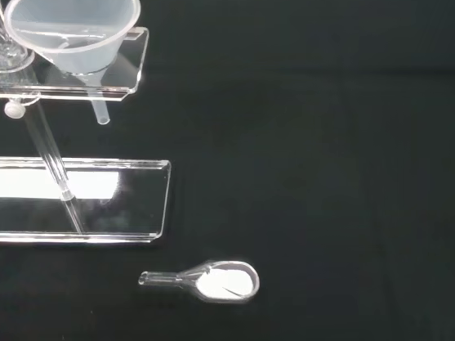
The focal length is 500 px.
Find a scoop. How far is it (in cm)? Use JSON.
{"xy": [207, 280], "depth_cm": 44.8}
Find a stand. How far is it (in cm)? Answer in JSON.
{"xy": [82, 198], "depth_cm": 51.1}
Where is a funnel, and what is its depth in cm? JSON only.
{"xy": [72, 20], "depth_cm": 38.0}
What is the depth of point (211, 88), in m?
0.632
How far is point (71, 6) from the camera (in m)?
0.376
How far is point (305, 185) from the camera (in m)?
0.536
